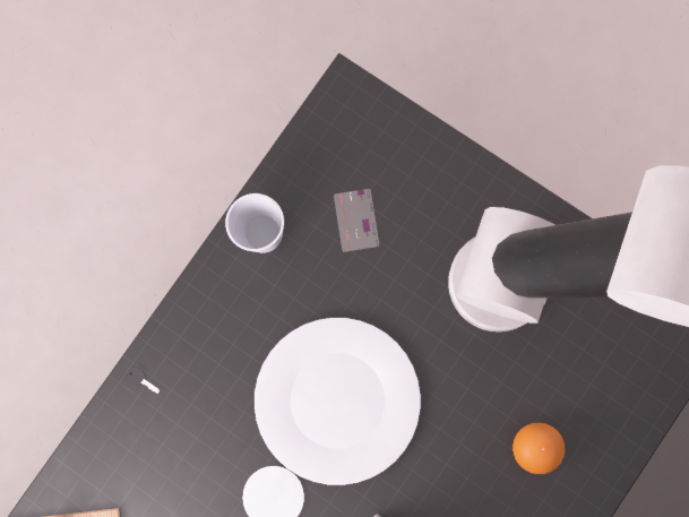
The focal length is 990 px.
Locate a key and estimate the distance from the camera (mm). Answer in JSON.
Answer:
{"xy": [139, 379], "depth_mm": 1402}

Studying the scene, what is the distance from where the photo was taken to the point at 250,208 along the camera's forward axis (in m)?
1.39

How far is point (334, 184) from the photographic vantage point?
143.5 cm

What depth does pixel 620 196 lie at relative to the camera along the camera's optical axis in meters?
2.17

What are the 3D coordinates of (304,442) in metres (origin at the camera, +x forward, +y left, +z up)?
(1.373, 0.055, -0.258)

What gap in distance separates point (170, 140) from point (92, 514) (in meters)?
1.07

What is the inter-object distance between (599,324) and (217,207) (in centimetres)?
106.7

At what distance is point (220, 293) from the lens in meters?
1.42

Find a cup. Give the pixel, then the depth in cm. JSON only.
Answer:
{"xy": [255, 223], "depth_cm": 142.8}

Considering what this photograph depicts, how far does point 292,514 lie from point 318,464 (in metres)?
0.08

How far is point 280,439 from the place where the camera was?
137.0 centimetres

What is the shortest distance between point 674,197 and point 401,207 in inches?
24.43

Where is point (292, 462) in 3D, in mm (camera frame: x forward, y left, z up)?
(1362, 72, -282)

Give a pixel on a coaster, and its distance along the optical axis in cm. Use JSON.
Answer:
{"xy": [273, 497], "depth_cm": 136.6}

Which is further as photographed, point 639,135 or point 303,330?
point 639,135

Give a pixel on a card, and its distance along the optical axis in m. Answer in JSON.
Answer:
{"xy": [356, 220], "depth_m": 1.424}

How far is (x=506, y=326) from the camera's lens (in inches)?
53.37

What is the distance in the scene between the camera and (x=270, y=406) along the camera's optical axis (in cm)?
137.8

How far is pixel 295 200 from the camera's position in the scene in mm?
1434

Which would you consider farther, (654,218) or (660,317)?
(660,317)

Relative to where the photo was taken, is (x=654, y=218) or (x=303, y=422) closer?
(x=654, y=218)
